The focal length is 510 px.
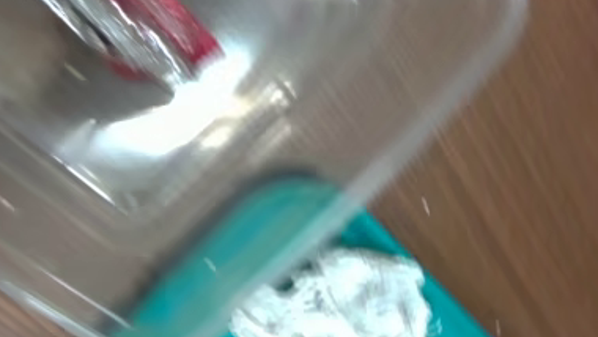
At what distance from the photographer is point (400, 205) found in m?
0.317

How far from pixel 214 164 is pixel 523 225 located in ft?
0.734

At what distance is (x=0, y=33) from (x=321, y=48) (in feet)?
0.482

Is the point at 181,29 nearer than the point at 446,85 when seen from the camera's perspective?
Yes

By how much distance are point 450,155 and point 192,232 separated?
163 mm

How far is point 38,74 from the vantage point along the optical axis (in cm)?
22.2

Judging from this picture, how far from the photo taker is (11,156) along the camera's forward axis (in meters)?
0.230

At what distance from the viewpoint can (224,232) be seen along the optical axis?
27.7cm

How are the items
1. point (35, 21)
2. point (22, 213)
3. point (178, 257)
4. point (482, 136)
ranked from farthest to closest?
point (482, 136)
point (178, 257)
point (22, 213)
point (35, 21)

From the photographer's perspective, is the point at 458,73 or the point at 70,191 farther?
the point at 458,73

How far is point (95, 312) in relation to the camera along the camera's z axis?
267 mm

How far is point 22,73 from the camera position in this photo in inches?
8.51

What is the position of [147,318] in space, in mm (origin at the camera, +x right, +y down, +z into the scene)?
(-85, 84, 279)

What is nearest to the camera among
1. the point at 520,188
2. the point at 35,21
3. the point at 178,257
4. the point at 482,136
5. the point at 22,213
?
the point at 35,21

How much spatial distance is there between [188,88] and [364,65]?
9.4 centimetres

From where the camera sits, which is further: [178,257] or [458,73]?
[458,73]

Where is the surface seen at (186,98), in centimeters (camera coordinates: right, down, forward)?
(-5.6, -3.4, 25.0)

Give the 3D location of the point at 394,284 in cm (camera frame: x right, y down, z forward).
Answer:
(5.7, 7.1, 31.2)

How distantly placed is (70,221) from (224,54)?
4.45 inches

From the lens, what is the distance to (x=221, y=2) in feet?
0.795

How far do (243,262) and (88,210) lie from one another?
0.293ft

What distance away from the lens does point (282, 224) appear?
28.9 centimetres

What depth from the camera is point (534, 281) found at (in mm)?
381
